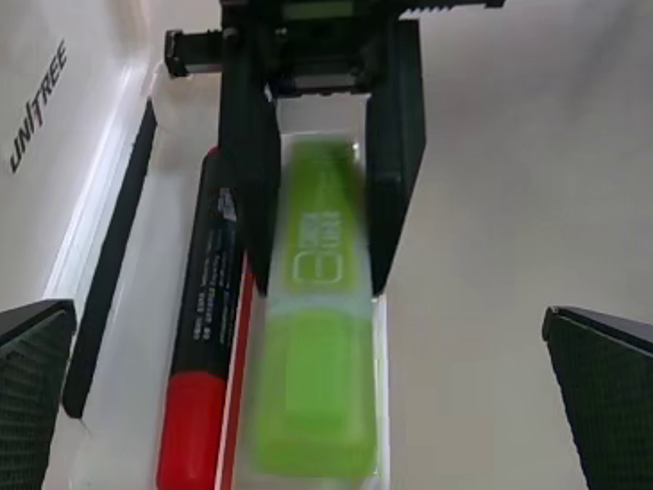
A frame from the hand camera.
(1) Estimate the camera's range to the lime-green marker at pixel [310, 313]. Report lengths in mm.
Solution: 167 millimeters.
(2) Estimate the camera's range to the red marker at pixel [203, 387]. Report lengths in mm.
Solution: 183 millimeters.
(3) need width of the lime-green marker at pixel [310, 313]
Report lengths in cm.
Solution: 2.5 centimeters.
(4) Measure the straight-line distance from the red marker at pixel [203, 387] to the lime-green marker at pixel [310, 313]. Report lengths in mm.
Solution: 37 millimeters.
